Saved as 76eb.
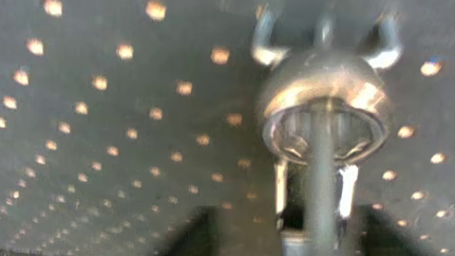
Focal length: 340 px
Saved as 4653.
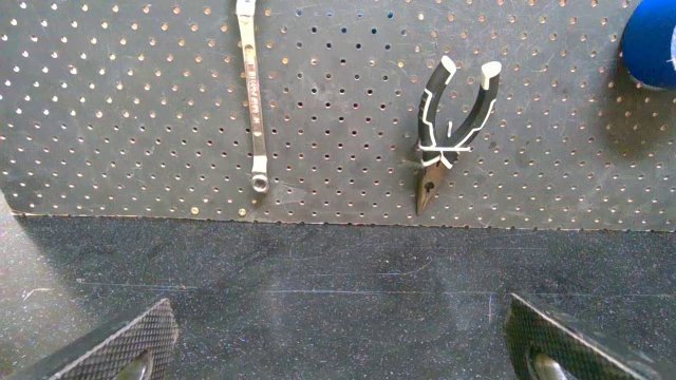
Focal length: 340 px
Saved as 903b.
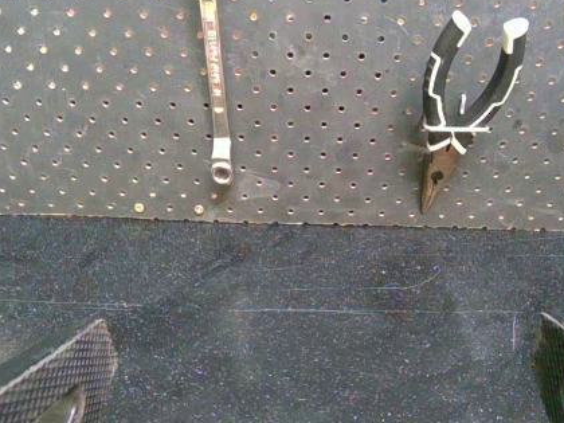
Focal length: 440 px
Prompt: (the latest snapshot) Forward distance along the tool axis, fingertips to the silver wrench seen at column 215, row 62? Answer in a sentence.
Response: The remaining forward travel before the fingers are even with the silver wrench seen at column 215, row 62 is 0.235 m.

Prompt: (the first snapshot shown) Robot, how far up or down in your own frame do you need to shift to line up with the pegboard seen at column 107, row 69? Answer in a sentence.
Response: In the eye-in-hand camera, the up/down gap between the gripper's aim and the pegboard seen at column 107, row 69 is 0.040 m up.

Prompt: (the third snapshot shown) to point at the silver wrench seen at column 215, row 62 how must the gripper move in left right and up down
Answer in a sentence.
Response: Aligning the claw with the silver wrench seen at column 215, row 62 in the end effector's frame takes 0.083 m to the left and 0.013 m up.

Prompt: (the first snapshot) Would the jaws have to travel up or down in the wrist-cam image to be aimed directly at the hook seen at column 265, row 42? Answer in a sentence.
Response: To aim directly at the hook seen at column 265, row 42, the end effector must shift, in its own camera frame, up.

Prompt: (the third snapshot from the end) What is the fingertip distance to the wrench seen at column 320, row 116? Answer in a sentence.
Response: The distance from the fingertips to the wrench seen at column 320, row 116 is 0.043 m.

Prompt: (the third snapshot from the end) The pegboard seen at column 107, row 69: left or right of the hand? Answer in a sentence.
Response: Relative to my fingers, the pegboard seen at column 107, row 69 is on my left.

